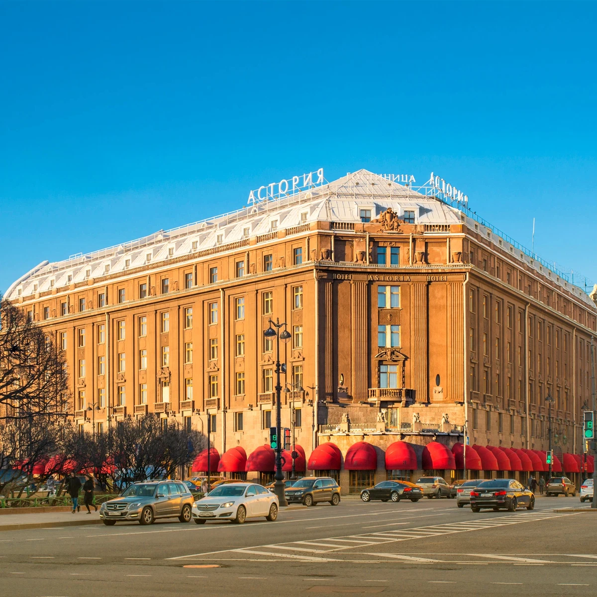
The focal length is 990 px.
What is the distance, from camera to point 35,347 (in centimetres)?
5559

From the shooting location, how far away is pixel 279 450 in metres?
54.9

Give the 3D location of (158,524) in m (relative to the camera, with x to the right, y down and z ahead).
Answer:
(-5.48, 8.86, 38.69)

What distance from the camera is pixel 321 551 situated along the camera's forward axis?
25.2 m

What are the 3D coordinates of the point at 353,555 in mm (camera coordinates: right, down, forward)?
(1359, 6352, 24359)

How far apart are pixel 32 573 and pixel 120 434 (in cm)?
5686

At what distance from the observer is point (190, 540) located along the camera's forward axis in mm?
29344

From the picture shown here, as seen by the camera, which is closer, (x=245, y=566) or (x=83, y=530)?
(x=245, y=566)

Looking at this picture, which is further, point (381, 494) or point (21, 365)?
point (381, 494)

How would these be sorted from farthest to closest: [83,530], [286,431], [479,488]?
1. [286,431]
2. [479,488]
3. [83,530]

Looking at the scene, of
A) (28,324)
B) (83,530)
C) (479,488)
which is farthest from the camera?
(28,324)

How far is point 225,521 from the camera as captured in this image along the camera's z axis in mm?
38688

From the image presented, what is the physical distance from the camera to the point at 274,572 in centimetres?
2038

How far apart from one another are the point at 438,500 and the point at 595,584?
172 ft

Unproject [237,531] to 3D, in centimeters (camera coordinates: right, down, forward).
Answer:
(-208, 789, 3344)

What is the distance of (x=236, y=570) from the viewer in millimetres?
20812

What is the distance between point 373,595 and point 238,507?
21.1m

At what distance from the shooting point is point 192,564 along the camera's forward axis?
22.2 metres

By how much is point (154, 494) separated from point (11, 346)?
1845cm

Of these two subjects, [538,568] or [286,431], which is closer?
[538,568]

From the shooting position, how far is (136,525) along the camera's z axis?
37906 mm

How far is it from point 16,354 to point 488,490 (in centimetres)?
2541

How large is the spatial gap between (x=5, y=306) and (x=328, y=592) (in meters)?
42.1
